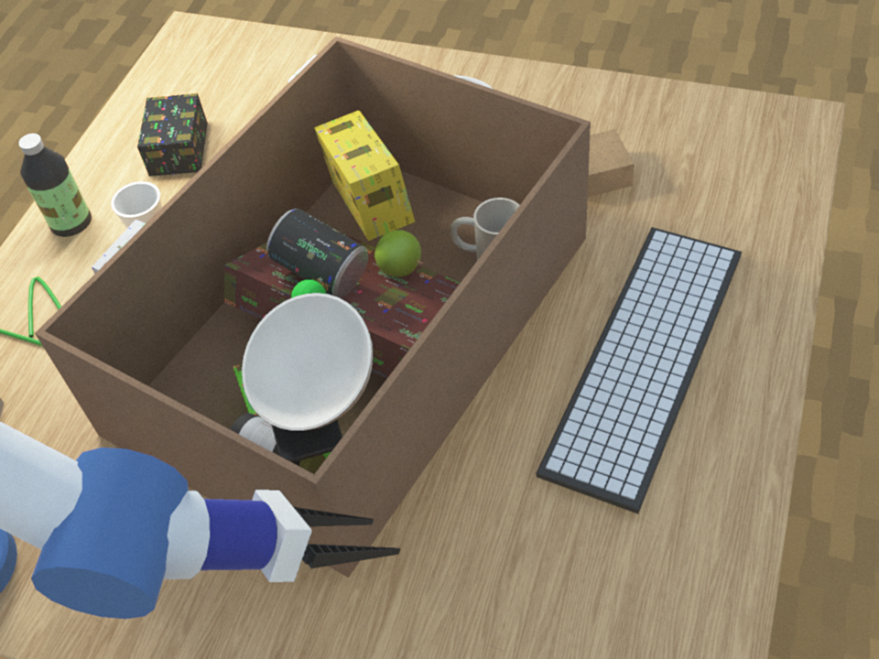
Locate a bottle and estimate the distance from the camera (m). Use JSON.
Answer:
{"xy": [53, 188], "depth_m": 1.550}

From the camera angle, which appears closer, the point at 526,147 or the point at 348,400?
the point at 348,400

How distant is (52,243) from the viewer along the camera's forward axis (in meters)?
1.62

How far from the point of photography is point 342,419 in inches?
54.30

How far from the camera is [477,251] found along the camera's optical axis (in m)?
1.49

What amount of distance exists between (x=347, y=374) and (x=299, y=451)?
0.10 meters

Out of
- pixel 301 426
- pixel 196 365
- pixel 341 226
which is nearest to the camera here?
pixel 301 426

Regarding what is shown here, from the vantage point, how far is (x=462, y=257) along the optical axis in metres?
1.53

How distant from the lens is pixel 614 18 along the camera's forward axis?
2956mm

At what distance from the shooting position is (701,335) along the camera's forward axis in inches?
55.15

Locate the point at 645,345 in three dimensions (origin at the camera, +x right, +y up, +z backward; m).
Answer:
(0.267, -0.021, -1.395)

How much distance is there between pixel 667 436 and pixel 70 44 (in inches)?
95.12

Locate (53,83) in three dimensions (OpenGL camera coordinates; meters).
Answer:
(-1.072, 0.683, -2.982)

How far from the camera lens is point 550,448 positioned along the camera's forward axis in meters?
1.31

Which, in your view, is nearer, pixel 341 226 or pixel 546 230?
pixel 546 230

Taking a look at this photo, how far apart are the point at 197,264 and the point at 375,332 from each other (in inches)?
11.32

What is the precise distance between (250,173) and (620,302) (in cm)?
52.9

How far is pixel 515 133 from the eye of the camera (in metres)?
1.45
